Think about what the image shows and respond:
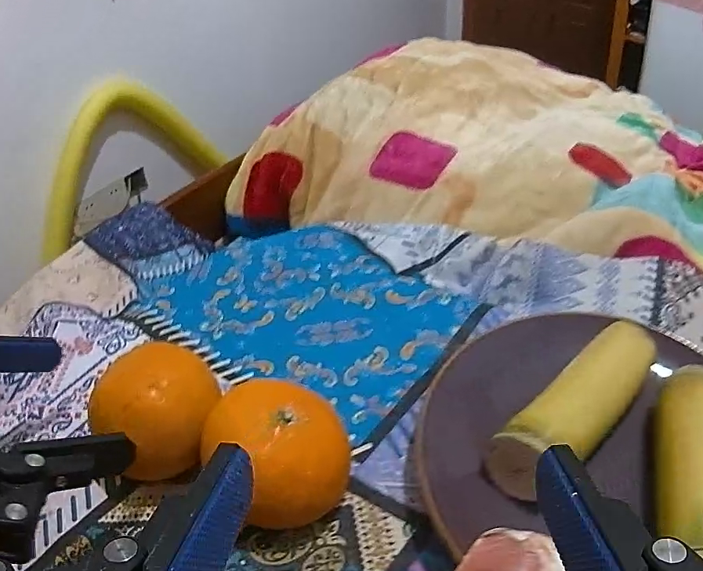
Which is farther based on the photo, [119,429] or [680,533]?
[119,429]

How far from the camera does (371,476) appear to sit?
0.676ft

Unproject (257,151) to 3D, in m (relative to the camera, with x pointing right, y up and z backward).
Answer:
(-0.143, 0.204, -0.707)

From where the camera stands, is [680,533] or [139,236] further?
[139,236]

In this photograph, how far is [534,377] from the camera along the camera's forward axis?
23.9 centimetres

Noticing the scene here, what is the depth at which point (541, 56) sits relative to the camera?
223.4 centimetres

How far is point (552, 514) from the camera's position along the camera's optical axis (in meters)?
0.092

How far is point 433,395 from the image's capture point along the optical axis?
218 mm

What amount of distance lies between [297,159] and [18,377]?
0.483m

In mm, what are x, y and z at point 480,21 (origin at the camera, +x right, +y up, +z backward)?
(678, 1487, -2344)

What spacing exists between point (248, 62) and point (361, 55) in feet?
2.202

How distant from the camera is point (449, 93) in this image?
0.647 meters

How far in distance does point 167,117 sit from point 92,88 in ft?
0.787

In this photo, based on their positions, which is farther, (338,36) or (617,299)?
(338,36)

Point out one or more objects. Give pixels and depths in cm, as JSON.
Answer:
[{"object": "plate", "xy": [461, 410], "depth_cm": 21.8}, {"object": "stalks", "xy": [578, 406], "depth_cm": 18.5}, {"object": "oranges", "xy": [277, 453], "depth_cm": 17.0}]

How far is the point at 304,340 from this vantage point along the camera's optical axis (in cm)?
28.3

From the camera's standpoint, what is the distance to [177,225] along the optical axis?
0.612 meters

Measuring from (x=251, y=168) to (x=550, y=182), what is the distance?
1.385ft
